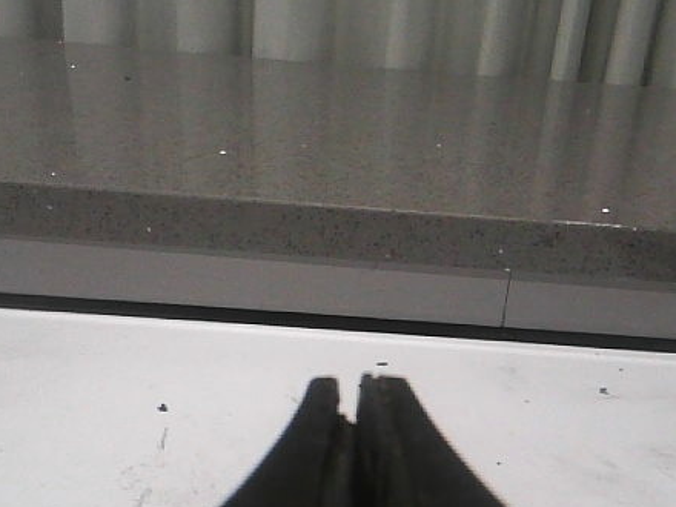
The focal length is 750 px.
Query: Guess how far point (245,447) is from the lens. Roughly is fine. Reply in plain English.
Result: Somewhere near 42 centimetres.
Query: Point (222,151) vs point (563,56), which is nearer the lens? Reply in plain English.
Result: Going with point (222,151).
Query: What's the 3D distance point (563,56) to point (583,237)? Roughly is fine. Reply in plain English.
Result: Roughly 66 centimetres in a straight line.
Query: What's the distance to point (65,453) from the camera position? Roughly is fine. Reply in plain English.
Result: Estimated at 41 centimetres.
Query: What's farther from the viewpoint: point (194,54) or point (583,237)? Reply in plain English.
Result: That would be point (194,54).
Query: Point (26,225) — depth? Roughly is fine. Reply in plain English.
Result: Around 54 centimetres.
